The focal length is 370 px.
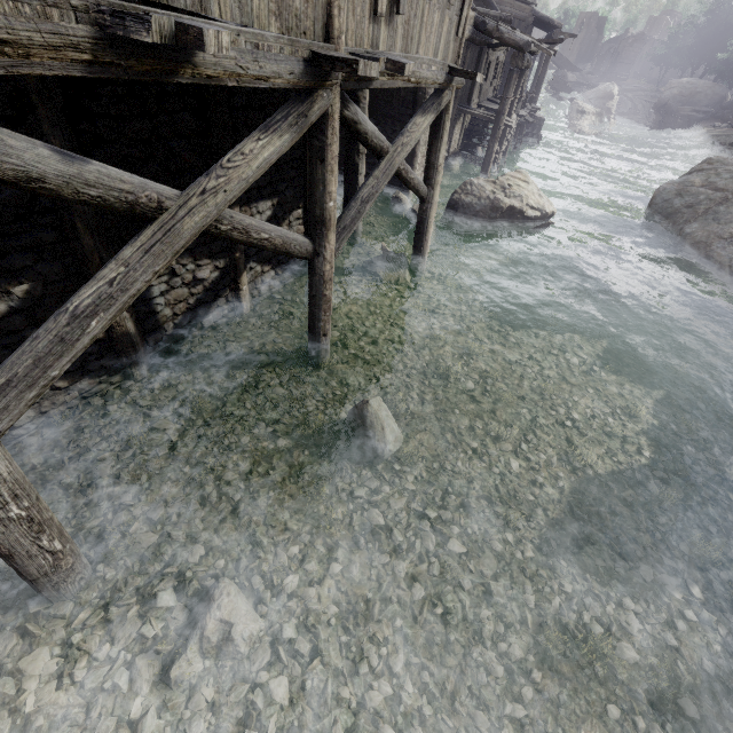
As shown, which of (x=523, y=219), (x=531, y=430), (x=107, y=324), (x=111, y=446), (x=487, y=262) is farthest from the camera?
(x=523, y=219)

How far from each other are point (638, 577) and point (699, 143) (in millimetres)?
45093

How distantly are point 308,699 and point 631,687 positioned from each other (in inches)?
141

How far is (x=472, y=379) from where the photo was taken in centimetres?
758

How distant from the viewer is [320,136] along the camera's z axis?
15.6 feet

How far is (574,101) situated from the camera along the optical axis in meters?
39.6

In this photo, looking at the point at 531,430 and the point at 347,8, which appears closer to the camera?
the point at 347,8

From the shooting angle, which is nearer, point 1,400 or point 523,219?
point 1,400

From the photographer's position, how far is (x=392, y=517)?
5.19m

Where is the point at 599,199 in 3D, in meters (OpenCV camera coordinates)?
(11.98, -8.57, 18.84)

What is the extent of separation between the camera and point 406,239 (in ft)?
39.0

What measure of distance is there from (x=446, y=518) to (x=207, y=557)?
125 inches

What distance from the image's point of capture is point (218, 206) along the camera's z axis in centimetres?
369

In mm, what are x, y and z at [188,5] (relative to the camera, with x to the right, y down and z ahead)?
(-1366, -2771, 2811)

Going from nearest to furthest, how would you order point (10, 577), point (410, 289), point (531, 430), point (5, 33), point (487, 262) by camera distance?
point (5, 33) → point (10, 577) → point (531, 430) → point (410, 289) → point (487, 262)

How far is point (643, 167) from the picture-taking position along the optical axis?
26016 mm

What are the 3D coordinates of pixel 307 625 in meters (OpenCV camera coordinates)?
(-0.66, 2.90, 4.10)

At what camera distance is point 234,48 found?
3195 millimetres

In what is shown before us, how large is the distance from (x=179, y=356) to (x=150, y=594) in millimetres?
3897

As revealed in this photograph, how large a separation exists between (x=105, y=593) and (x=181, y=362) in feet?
12.0

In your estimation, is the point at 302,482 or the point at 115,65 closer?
the point at 115,65

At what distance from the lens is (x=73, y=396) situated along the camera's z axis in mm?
5441

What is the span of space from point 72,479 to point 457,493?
210 inches
